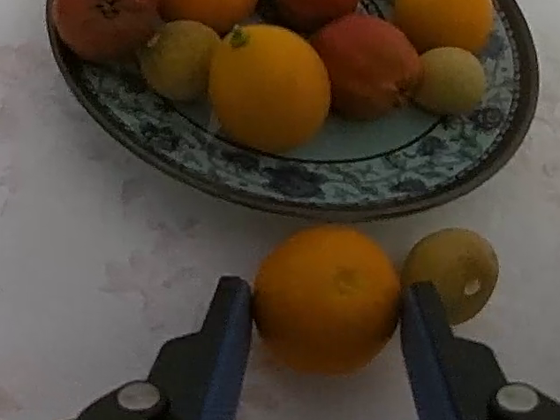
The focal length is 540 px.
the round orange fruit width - 3.2 cm
